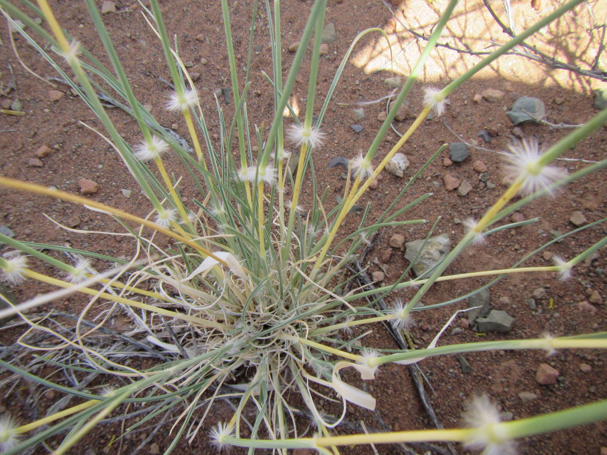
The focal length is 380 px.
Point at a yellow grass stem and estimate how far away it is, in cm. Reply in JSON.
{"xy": [125, 299], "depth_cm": 17.0}
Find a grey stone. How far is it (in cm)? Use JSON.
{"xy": [428, 252], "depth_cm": 29.3}
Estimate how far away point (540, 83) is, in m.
0.35
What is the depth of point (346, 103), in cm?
36.7
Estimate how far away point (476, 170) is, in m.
0.33
